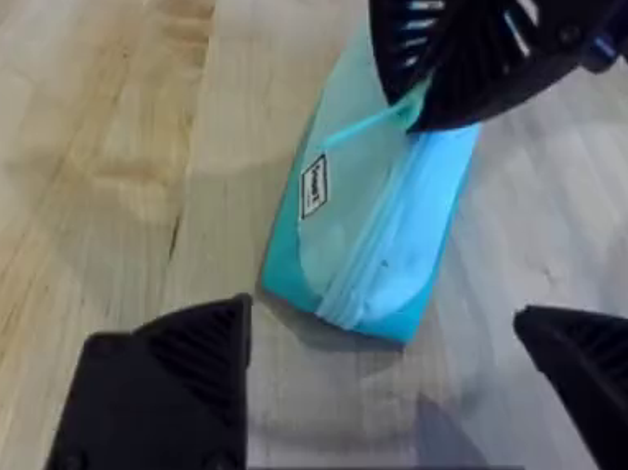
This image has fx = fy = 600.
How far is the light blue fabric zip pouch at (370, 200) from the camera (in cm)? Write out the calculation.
True size ≈ 9.5 cm
Edges: (332, 323), (402, 100)
Size in pixels = sqrt((402 - 332)^2 + (323 - 100)^2) = 234 px
Distance = focal length * true size / size in pixels = 600 * 9.5 / 234 = 24.4 cm
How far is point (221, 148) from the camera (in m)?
0.35
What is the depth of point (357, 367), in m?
0.27
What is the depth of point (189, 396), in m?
0.12
